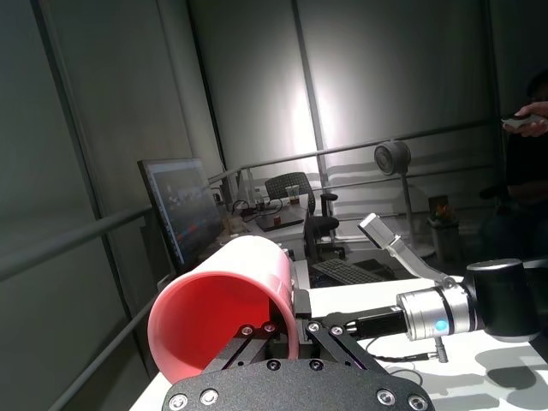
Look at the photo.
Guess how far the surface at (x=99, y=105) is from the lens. 4.8 feet
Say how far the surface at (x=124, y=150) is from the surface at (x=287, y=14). 7.0 feet
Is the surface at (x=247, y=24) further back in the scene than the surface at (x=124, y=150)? yes
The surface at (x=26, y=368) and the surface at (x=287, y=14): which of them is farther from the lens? the surface at (x=287, y=14)
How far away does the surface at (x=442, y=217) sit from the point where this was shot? 8.2 feet
